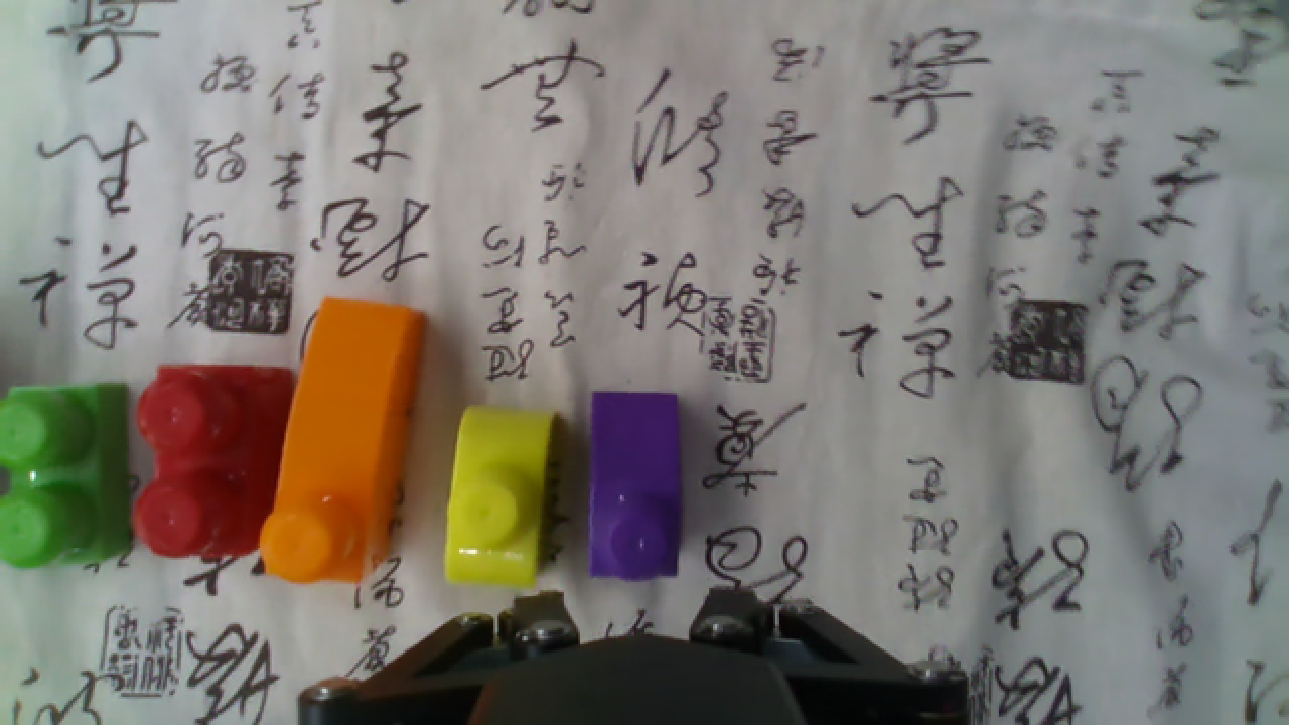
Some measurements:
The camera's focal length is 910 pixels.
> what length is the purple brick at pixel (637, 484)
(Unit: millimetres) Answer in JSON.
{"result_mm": 66}
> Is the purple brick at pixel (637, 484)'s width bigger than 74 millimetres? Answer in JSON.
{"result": false}
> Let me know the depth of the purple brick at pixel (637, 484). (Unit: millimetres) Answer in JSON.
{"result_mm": 306}
